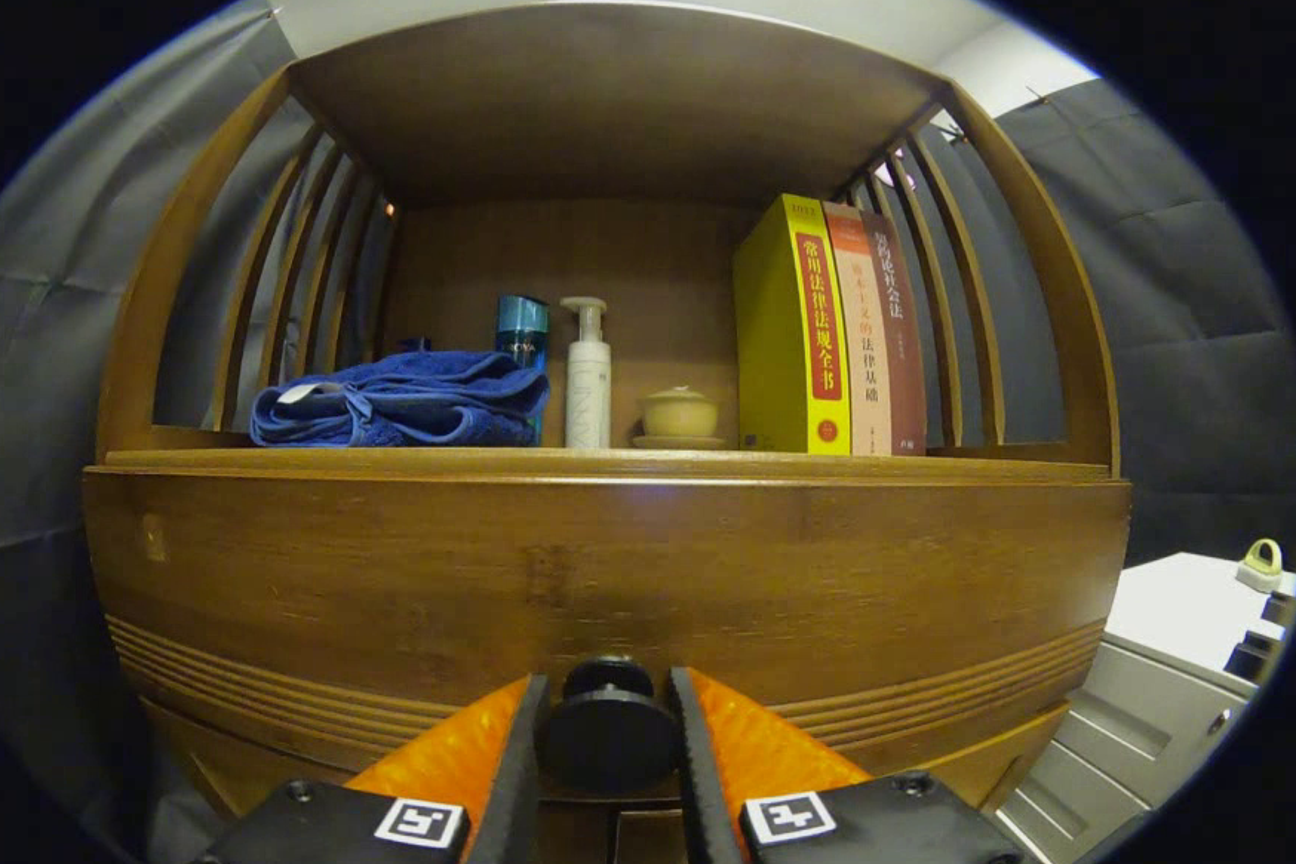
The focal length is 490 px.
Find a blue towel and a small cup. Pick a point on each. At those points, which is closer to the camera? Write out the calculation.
Blue towel: at (429, 397), depth ≈ 23.7 cm
Small cup: at (679, 412), depth ≈ 41.6 cm
Comparison: 23.7 < 41.6
Closer to the camera: blue towel
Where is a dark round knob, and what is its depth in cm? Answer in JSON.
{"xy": [607, 734], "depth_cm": 10.1}
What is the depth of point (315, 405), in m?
0.241
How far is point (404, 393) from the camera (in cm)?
24.1
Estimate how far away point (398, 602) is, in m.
0.131
